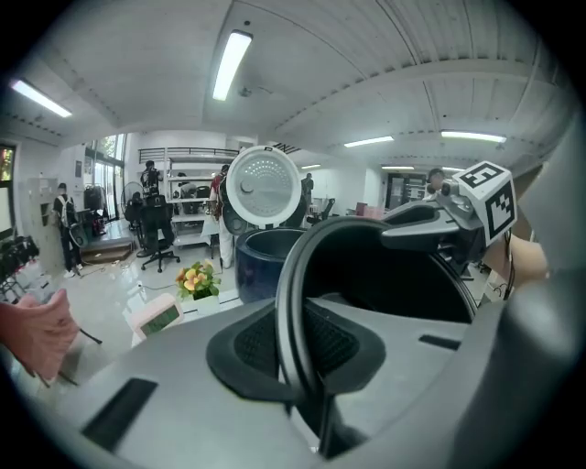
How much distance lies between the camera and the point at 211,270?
0.335 meters

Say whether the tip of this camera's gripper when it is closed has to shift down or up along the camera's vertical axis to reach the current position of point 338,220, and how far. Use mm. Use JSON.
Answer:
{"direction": "up", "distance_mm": 65}

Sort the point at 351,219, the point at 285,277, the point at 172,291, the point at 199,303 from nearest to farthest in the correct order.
1. the point at 285,277
2. the point at 351,219
3. the point at 199,303
4. the point at 172,291

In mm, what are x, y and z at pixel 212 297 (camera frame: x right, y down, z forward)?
(-211, 177, 321)

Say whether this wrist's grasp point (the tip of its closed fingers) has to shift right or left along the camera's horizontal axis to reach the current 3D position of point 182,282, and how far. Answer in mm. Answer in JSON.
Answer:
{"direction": "left", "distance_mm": 290}

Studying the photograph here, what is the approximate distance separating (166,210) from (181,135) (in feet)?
17.018

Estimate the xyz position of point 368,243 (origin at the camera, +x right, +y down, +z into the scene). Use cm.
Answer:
(9.5, 1.5, 15.7)

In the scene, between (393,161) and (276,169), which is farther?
(393,161)

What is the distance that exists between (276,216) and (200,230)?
3.281 metres

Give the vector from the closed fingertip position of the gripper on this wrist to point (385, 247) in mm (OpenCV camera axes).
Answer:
(110, -32, 45)

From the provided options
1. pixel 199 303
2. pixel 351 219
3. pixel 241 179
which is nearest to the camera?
pixel 351 219

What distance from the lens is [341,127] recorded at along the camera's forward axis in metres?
2.813

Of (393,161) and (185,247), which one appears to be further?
(393,161)

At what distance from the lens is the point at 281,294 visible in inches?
3.72

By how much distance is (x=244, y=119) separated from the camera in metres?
2.614

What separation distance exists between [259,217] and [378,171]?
6.512 m

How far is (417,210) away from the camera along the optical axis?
6.37 inches

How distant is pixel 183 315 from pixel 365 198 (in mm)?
5774

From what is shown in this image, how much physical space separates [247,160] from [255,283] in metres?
0.354

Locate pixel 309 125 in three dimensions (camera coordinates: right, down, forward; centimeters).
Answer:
(42.1, -256.8, 283.9)

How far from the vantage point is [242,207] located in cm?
41.5

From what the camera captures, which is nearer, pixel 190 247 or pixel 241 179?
pixel 241 179

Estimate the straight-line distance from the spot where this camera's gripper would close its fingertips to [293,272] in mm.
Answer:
24

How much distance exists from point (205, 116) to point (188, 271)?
11.845ft

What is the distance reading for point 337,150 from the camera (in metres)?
4.282

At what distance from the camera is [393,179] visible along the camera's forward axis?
554.2 centimetres

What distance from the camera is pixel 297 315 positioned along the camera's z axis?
84 mm
